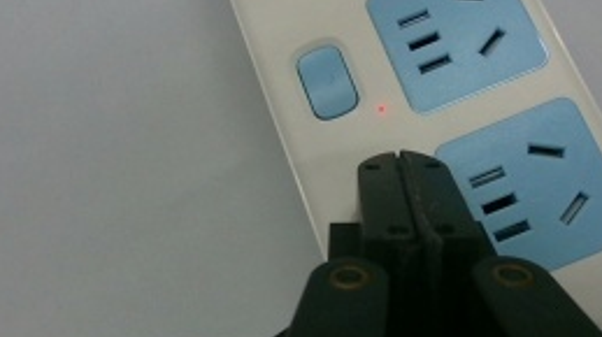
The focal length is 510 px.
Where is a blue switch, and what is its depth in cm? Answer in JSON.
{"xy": [326, 77], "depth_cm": 12.2}
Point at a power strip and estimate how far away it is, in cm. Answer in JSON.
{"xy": [410, 56], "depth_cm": 12.1}
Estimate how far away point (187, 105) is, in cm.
15.8
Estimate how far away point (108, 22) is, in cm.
16.8
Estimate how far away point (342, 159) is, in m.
0.118
